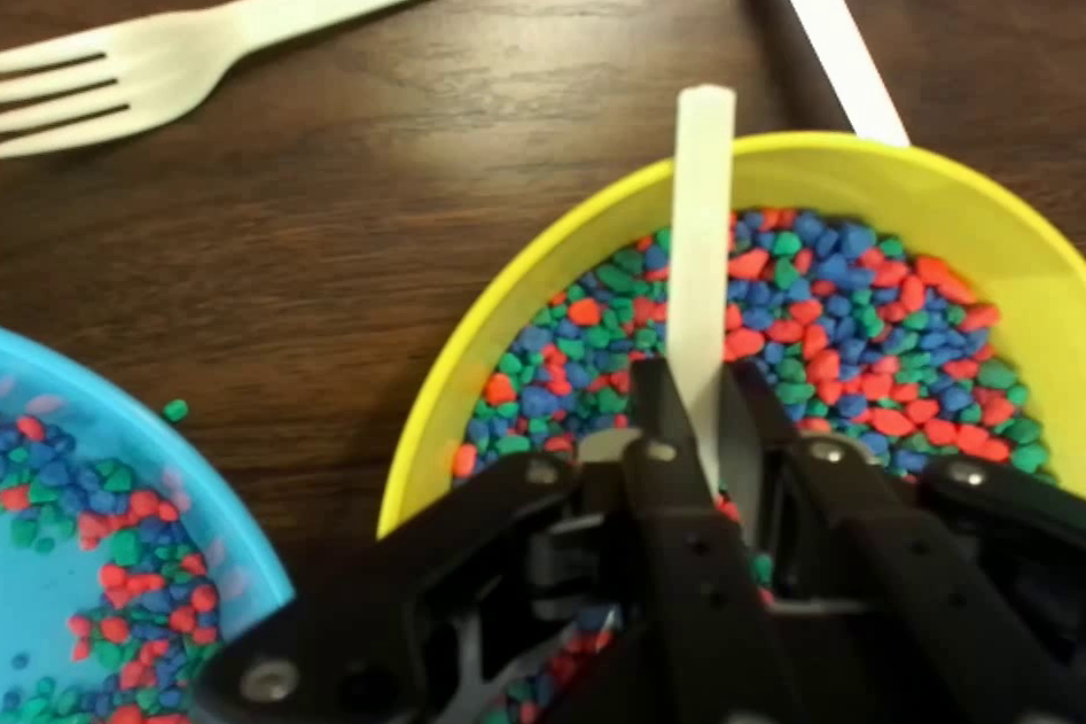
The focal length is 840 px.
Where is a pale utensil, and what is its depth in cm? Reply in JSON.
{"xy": [704, 215], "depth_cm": 16.4}
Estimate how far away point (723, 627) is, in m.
0.082
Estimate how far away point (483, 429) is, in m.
0.182
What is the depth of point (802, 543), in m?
0.123
